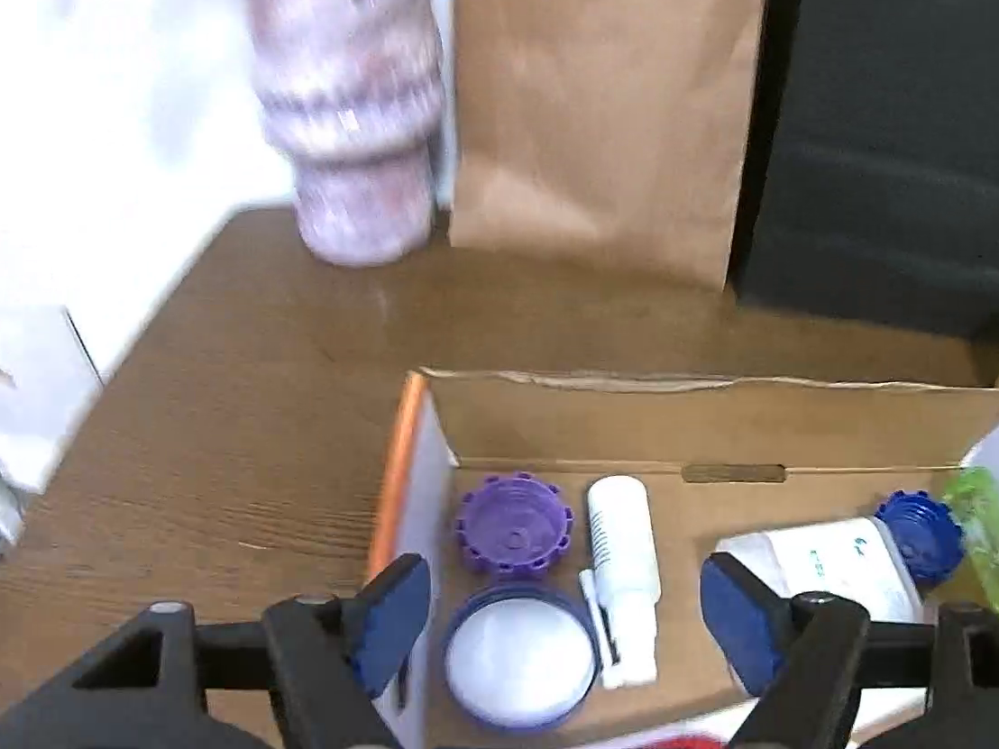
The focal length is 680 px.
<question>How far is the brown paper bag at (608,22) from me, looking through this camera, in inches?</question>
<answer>About 14.8 in.</answer>
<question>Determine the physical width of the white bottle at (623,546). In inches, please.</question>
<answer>About 1.1 in.</answer>
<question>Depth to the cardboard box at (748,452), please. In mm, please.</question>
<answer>About 349 mm.</answer>
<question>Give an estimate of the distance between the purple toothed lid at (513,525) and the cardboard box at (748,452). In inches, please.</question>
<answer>About 5.2 in.</answer>
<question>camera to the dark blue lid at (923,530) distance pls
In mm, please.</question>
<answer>About 307 mm.</answer>
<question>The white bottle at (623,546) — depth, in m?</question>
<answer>About 0.291 m.</answer>
